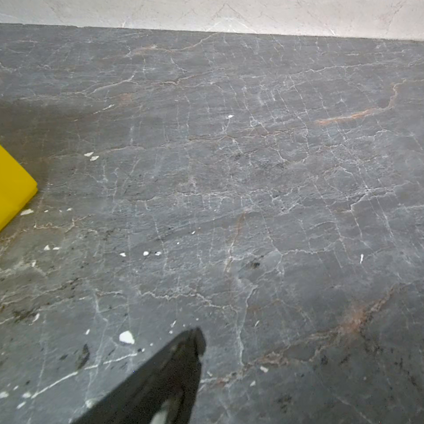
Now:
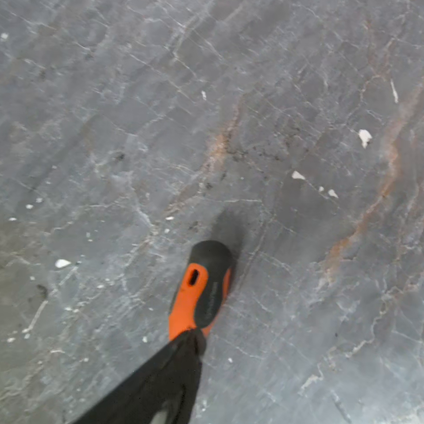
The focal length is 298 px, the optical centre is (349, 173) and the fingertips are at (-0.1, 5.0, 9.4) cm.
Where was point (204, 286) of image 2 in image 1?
out of view
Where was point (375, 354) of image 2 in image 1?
out of view
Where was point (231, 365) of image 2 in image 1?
out of view
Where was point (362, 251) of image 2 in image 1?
out of view
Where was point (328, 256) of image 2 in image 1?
out of view
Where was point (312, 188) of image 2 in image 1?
out of view
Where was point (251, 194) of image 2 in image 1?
[367, 408]
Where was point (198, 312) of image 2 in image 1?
out of view
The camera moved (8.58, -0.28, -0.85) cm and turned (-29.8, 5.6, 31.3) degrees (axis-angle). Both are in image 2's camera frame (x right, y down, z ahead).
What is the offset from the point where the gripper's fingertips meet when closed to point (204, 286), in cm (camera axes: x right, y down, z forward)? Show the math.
In image 1: out of view, so can't triangulate
Depth ≈ 15.5 cm
Right of the camera ≈ -7.5 cm
Down from the camera ≈ 5.5 cm
From the fingertips = (right, down, depth) - fingertips = (-7.5, 5.5, 15.5) - (-0.1, 5.0, 9.4) = (-7.4, 0.5, 6.1) cm
Would the fingertips close on that exact spot? no
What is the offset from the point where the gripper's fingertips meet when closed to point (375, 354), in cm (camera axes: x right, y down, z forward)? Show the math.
In image 1: out of view, so can't triangulate
Depth ≈ 16.3 cm
Right of the camera ≈ 1.4 cm
Down from the camera ≈ 9.3 cm
From the fingertips = (right, down, depth) - fingertips = (1.4, 9.3, 16.3) - (-0.1, 5.0, 9.4) = (1.5, 4.3, 6.9) cm
Would the fingertips close on that exact spot? no
